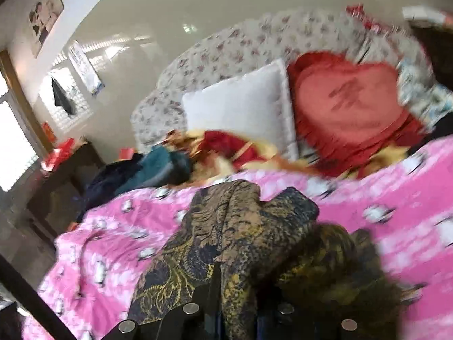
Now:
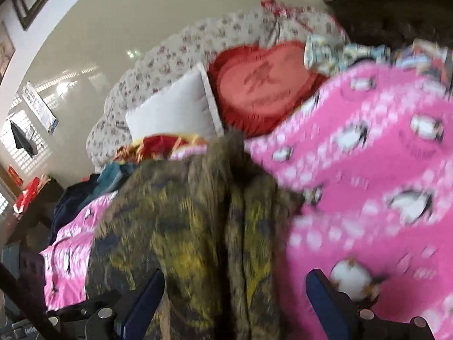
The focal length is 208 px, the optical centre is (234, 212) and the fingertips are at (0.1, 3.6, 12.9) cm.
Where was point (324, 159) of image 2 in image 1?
[424, 245]
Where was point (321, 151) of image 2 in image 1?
[421, 232]
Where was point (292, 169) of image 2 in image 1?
[389, 241]
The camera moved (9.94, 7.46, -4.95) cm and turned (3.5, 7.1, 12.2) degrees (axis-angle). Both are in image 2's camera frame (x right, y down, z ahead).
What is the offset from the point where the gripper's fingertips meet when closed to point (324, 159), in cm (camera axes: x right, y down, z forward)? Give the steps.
In image 1: (424, 245)
Lens distortion: too large to triangulate
Depth by eye: about 25.1 cm
Right of the camera: about 11.9 cm
Down from the camera: about -7.0 cm
Offset = (right, down, depth) - fingertips = (11.9, -7.0, 25.1) - (0.1, 3.6, 12.9) = (11.8, -10.6, 12.2) cm
Between the fingers? no
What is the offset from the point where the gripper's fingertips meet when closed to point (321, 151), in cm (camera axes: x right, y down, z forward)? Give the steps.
In image 1: (421, 232)
Lens distortion: too large to triangulate
Depth by eye: about 26.9 cm
Right of the camera: about 12.4 cm
Down from the camera: about -8.7 cm
Offset = (right, down, depth) - fingertips = (12.4, -8.7, 26.9) - (0.1, 3.6, 12.9) = (12.3, -12.3, 14.0) cm
Between the fingers? no
